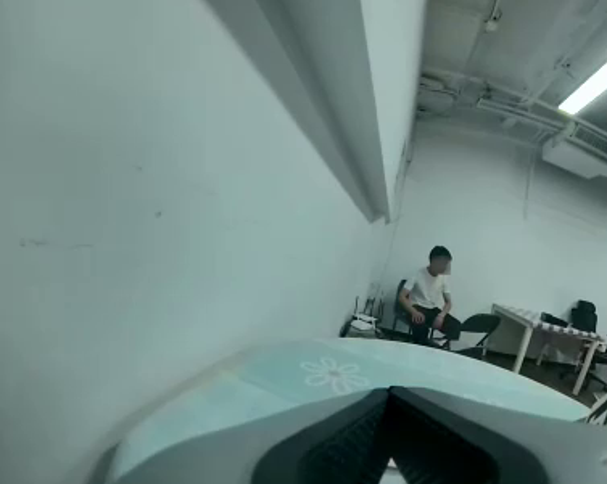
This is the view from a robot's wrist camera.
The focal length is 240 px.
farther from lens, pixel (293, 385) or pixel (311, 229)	pixel (311, 229)
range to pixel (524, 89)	169cm
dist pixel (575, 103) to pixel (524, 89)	66cm
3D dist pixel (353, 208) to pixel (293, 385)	116cm
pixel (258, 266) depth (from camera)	62cm
